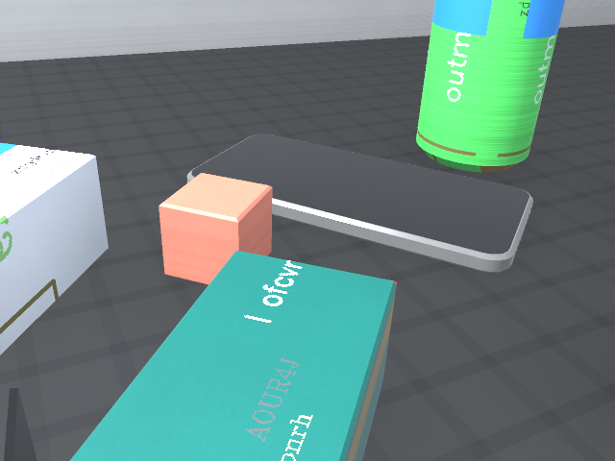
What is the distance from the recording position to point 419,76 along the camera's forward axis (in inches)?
18.79

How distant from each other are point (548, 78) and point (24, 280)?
1.450 ft

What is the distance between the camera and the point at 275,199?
0.26 metres

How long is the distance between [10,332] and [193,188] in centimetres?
7.4

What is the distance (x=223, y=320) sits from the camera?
13.7 centimetres

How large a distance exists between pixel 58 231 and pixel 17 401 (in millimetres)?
84

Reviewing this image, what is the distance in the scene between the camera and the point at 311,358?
0.13m

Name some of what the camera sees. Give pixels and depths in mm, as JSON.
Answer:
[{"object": "cube", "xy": [213, 225], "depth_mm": 197}]

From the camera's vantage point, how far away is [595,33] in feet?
2.23

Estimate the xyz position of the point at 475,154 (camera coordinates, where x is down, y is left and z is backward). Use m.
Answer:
(-0.038, -0.084, -0.300)

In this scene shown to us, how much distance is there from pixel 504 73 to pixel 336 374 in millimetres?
206

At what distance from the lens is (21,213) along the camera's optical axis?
174mm

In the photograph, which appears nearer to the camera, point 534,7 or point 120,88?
point 534,7

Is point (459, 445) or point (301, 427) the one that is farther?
point (459, 445)

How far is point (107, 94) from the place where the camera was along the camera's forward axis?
0.40 metres

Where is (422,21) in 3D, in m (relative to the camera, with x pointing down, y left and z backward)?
(-0.226, -0.124, -0.645)

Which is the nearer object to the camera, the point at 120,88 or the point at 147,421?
the point at 147,421

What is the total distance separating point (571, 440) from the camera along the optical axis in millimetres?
156
